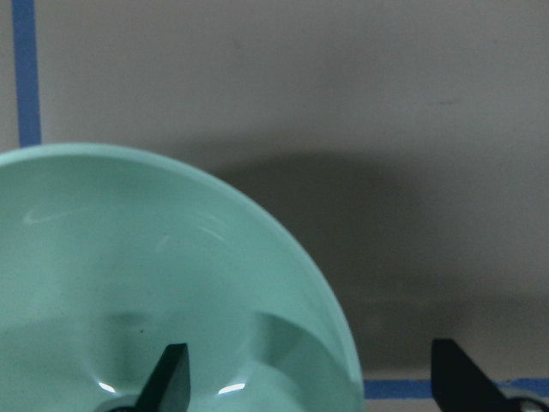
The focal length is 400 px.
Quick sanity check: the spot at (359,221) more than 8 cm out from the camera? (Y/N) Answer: Y
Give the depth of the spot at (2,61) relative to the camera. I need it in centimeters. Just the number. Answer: 16.5
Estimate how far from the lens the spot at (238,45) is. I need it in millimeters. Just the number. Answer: 164
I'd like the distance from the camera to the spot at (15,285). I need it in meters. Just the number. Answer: 0.154
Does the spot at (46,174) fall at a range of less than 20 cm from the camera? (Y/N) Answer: Y
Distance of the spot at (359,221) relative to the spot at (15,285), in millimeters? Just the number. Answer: 141
